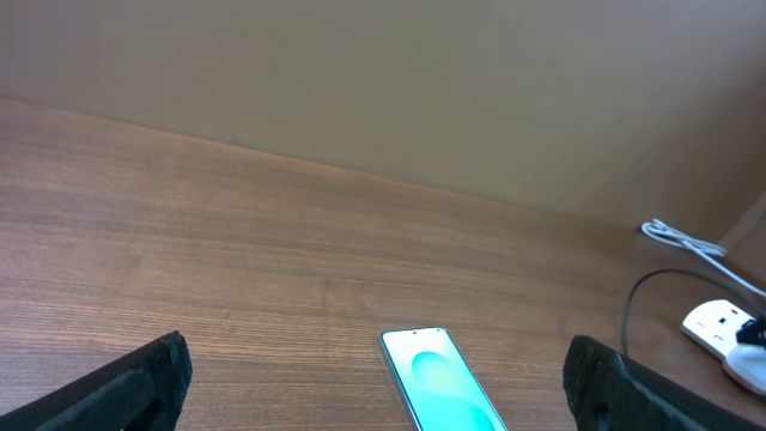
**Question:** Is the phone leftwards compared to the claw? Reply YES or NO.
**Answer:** NO

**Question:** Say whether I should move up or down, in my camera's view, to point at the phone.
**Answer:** down

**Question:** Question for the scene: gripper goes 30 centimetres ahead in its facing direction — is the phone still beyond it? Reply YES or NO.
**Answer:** NO

